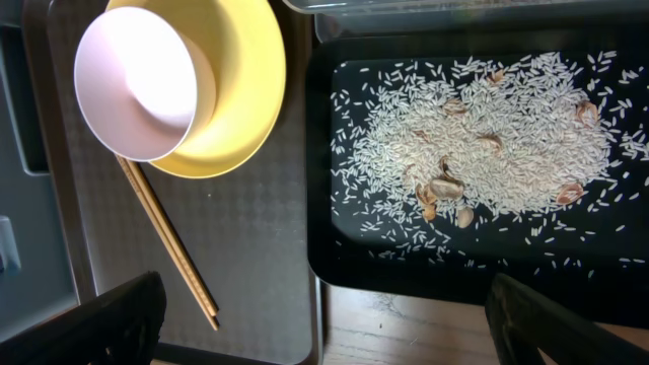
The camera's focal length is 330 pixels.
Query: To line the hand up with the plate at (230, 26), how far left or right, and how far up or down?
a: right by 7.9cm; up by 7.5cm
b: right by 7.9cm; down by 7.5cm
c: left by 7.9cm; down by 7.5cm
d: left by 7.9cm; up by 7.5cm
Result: d
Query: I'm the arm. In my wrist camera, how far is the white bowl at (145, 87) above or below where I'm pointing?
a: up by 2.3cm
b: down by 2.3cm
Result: a
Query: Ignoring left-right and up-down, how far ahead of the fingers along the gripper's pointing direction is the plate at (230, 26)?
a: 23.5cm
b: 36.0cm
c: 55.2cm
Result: a
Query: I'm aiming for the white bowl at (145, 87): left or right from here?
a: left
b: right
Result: a
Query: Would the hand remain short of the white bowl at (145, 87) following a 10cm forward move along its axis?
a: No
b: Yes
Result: b
